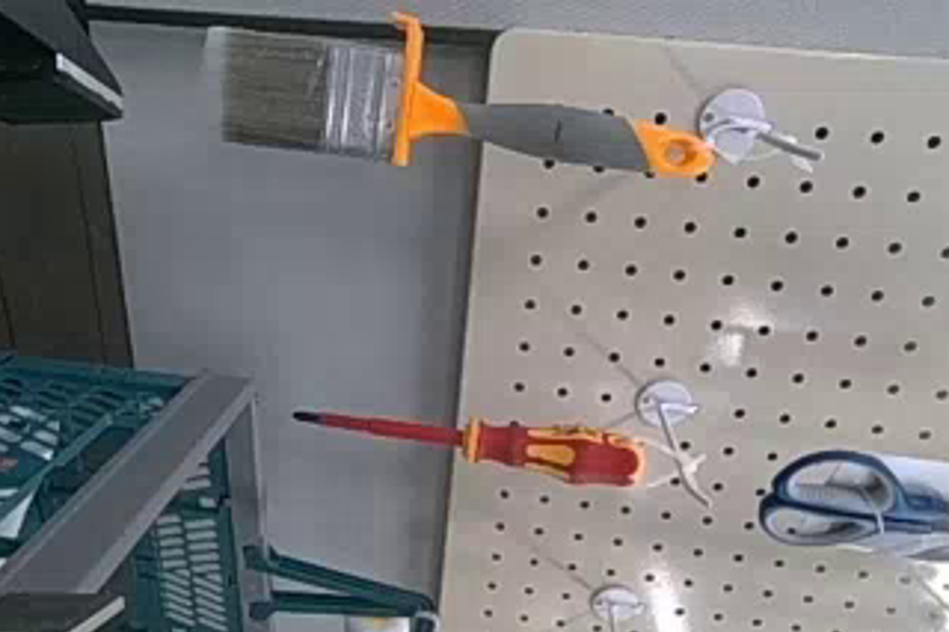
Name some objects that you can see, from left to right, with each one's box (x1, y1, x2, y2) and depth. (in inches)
orange and gray paintbrush: [205, 15, 715, 178], 11.6 in
red and yellow screwdriver: [294, 412, 647, 487], 14.2 in
white wall hook: [700, 89, 824, 172], 13.8 in

